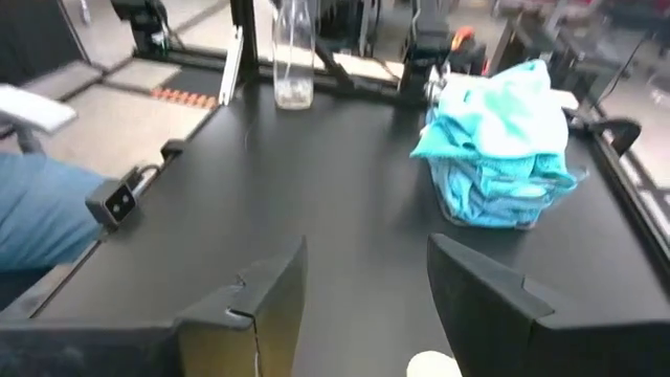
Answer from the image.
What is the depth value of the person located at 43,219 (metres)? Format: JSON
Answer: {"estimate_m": 0.721}
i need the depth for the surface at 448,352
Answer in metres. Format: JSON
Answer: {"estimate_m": 0.357}
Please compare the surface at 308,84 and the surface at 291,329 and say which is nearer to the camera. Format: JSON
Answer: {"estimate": "surface at 291,329"}
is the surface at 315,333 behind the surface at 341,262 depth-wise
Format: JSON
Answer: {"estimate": false}
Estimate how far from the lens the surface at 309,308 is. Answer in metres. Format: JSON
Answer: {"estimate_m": 0.380}
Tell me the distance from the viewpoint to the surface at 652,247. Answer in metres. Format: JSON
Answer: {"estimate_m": 0.487}
